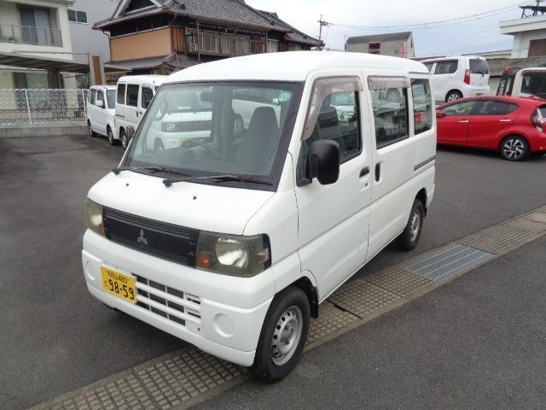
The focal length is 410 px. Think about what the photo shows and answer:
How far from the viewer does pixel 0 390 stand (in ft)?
8.25

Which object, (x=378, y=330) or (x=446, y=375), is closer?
(x=446, y=375)

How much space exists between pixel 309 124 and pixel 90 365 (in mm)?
2157

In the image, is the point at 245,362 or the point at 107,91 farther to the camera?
the point at 107,91

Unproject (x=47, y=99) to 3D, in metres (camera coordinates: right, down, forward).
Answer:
(-7.90, -3.69, 14.33)

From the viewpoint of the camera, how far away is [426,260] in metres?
4.51

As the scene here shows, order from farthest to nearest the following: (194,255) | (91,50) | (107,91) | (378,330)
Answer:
(91,50), (107,91), (378,330), (194,255)

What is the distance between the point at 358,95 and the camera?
3.11m

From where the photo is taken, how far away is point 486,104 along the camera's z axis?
33.6 feet

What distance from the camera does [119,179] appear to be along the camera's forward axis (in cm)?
282

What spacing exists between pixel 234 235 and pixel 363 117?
5.16ft

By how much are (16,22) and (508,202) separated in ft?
81.3

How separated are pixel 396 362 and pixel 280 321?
921mm

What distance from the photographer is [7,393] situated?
98.2 inches

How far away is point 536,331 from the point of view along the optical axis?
3184 mm

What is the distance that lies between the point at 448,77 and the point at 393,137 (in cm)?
1284

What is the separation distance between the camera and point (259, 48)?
1037 inches

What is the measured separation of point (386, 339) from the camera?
3.06m

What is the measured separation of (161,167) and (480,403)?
248 centimetres

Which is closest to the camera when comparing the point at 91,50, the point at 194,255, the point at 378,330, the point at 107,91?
the point at 194,255

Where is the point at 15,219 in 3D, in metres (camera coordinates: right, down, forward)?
(-3.59, 0.21, 5.71)

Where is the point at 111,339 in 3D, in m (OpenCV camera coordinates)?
(-1.19, 0.99, 3.03)

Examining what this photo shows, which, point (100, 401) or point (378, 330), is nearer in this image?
point (100, 401)
